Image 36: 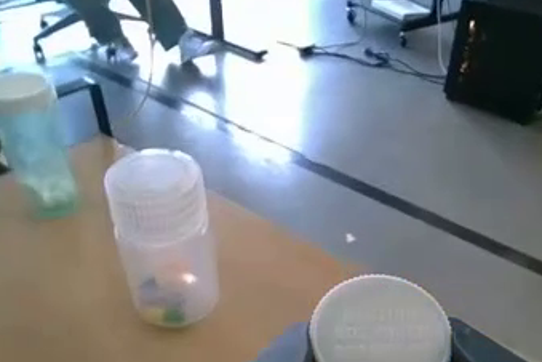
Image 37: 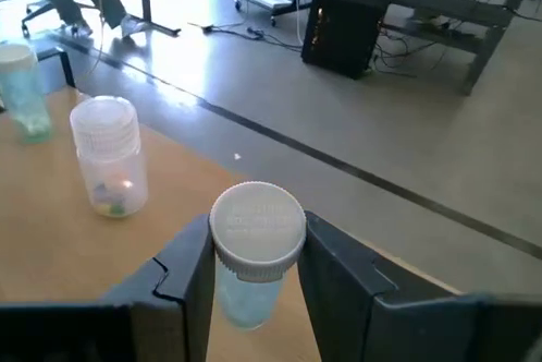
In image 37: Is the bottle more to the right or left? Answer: Left.
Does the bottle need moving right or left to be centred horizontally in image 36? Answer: Right.
